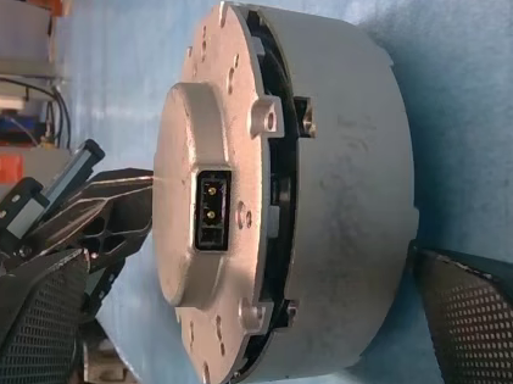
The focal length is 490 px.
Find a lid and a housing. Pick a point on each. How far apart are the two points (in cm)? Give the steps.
Lid: pixel (202, 210), depth ≈ 9.4 cm
Housing: pixel (346, 187), depth ≈ 9.1 cm
Offset across the image ≈ 2.7 cm
Depth offset = 9.4 − 9.1 = 0.3 cm
Distance = √(offset across the image² + depth offset²) = √(2.7² + 0.3²) = 2.7 cm
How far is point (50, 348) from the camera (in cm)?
8.1
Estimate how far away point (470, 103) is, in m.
0.10
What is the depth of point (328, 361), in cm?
10.0
